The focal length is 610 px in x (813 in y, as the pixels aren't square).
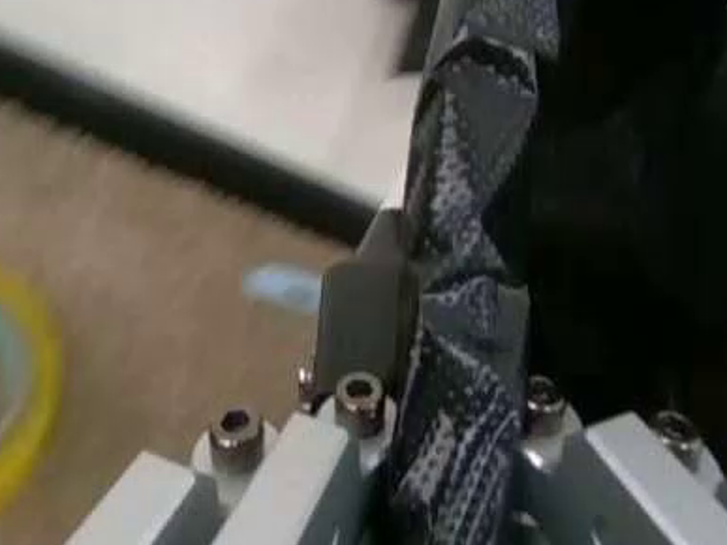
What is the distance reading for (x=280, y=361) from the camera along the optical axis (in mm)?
511

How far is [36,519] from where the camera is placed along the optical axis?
38.2cm

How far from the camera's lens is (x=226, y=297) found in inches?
20.06

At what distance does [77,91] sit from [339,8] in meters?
0.213

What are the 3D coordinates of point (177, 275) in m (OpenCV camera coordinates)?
(-0.152, 0.001, 0.496)

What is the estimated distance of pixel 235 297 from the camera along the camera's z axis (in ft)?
1.688

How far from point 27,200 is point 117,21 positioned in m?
0.125

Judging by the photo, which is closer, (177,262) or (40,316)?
(40,316)

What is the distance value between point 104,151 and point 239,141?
113 millimetres

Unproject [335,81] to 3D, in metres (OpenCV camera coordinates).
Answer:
(-0.023, -0.114, 0.480)

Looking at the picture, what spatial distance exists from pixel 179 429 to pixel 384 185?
0.777 ft

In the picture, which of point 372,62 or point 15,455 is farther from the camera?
point 372,62

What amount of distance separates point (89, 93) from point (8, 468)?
0.744 feet

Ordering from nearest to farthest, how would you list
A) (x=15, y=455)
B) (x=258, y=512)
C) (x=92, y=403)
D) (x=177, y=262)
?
(x=258, y=512) < (x=15, y=455) < (x=92, y=403) < (x=177, y=262)

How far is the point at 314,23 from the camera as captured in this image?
17.47 inches

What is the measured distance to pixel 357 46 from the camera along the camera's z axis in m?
0.457

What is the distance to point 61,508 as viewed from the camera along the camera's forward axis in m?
0.390

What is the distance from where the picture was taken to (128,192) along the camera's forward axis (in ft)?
1.650

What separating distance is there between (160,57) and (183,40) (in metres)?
0.023

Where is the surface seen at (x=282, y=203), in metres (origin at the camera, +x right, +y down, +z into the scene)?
(-0.074, -0.047, 0.552)

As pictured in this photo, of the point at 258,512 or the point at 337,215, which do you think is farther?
the point at 337,215

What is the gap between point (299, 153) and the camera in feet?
1.724

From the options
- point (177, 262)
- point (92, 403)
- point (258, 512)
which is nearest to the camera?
point (258, 512)
